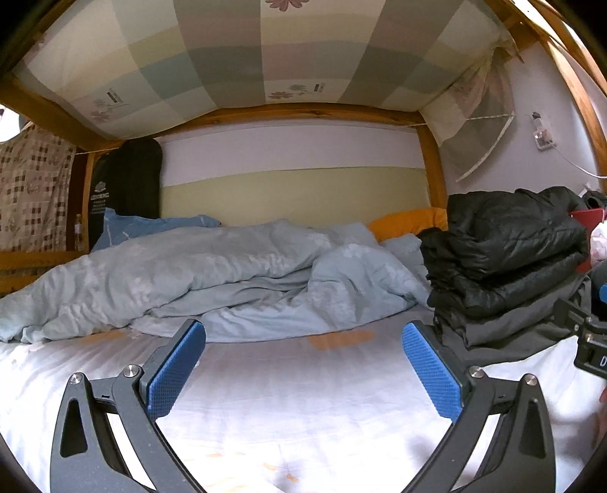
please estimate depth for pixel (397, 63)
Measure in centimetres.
61 cm
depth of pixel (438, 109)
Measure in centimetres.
90 cm
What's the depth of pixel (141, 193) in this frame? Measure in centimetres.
96 cm
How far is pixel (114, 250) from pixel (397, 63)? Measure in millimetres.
1251 mm
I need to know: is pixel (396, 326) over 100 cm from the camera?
no
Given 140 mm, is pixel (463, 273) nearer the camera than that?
no
